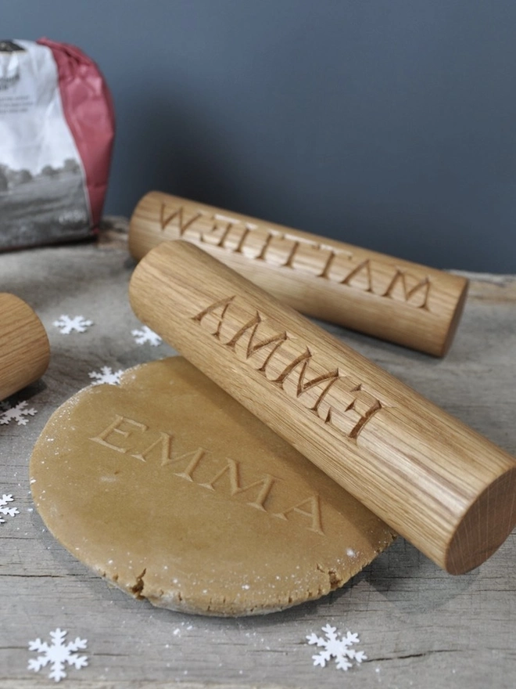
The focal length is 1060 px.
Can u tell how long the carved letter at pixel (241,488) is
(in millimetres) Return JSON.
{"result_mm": 28}
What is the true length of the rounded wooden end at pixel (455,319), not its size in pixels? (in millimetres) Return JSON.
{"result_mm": 51}
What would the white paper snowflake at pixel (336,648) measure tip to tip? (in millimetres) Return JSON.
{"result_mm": 29}
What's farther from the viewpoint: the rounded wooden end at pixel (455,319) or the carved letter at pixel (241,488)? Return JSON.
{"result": "rounded wooden end"}
